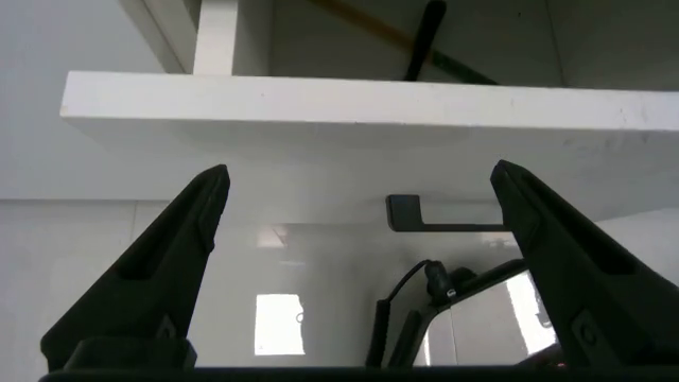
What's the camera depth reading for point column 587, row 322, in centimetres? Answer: 8.3 centimetres
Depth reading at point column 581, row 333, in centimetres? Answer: 8.4 centimetres
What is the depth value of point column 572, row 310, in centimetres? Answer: 8.8 centimetres
